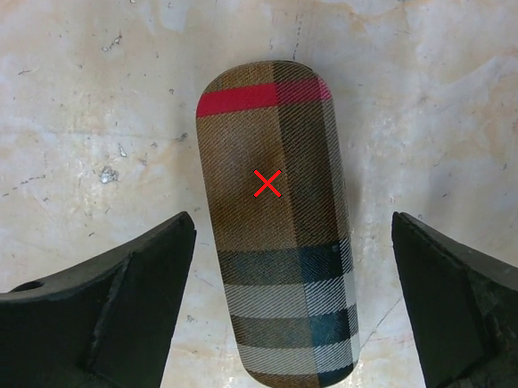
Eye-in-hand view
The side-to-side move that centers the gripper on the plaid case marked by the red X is 0.01 metres left.
